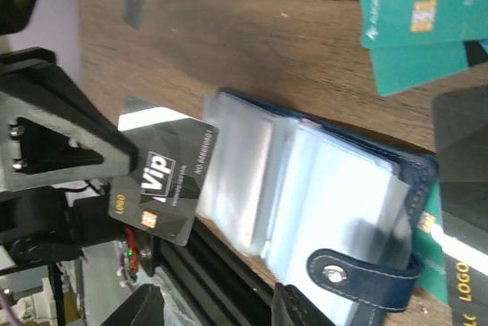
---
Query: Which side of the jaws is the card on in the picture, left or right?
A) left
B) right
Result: A)
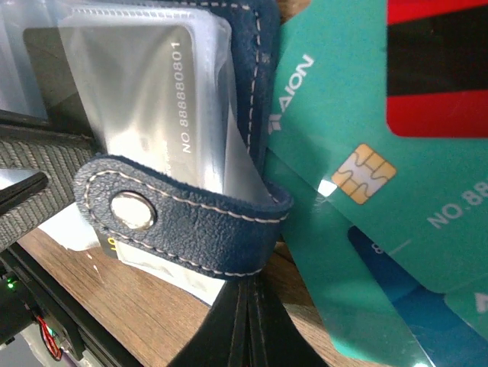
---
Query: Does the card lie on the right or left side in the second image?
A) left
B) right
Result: B)
